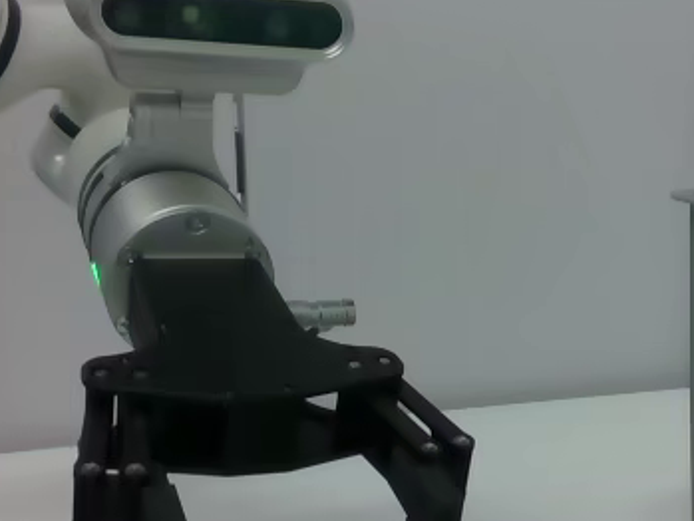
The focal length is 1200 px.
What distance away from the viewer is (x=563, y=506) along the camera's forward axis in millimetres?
700

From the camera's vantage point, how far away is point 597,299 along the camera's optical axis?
950 mm

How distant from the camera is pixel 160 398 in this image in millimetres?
368

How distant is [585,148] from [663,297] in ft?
0.462

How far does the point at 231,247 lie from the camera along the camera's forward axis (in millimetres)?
461

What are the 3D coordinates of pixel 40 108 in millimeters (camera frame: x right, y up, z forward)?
(-209, 104, 847)

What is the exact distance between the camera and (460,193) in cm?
91.5

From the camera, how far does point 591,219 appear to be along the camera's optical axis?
93.8 cm

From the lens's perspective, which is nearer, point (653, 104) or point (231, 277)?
point (231, 277)

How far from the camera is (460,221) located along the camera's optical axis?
0.919m

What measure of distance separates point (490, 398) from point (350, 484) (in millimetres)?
230

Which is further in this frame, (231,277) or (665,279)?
(665,279)

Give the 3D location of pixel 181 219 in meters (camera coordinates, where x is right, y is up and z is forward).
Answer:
(-0.062, 0.015, 0.459)

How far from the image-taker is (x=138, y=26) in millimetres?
416

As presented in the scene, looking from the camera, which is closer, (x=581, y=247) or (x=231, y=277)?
(x=231, y=277)

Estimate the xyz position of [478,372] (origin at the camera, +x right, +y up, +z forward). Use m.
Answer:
(0.103, -0.089, 0.944)

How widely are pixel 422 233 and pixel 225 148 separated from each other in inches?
6.34

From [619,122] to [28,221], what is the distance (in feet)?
1.461

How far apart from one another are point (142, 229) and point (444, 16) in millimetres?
488

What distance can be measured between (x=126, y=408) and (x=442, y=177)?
22.32 inches

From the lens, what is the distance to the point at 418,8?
884 mm
